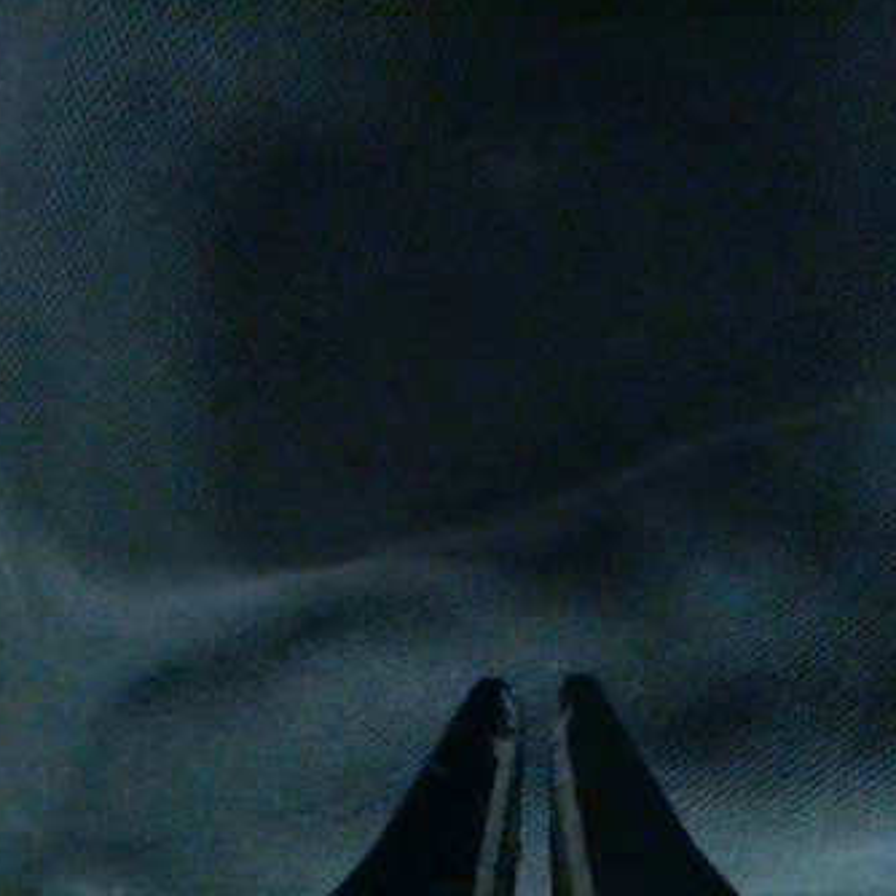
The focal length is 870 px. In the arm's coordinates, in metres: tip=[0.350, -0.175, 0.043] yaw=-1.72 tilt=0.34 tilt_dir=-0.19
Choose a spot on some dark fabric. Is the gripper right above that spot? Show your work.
Dark fabric: pixel (382, 317)
Spot straight below the gripper: (512, 608)
Gap right in the picture ≈ -0.021 m
Gap up in the picture ≈ 0.043 m
Picture right, in the arm's axes = (cos(yaw), sin(yaw)) = (cos(-1.72), sin(-1.72)) = (-0.149, -0.989)
Picture up, in the arm's axes = (-sin(yaw), cos(yaw)) = (0.989, -0.149)
Move = gap right * picture right + gap up * picture up = -0.021 * (-0.149, -0.989) + 0.043 * (0.989, -0.149) = (0.046, 0.014) m
New position = tip + move = (0.350, -0.175) + (0.046, 0.014) = (0.396, -0.161) m
Distance to move = sqrt(0.046^2 + 0.014^2) = 0.048 m
Lined up (within 0.02 m)? 0.048 >= 0.02, so no
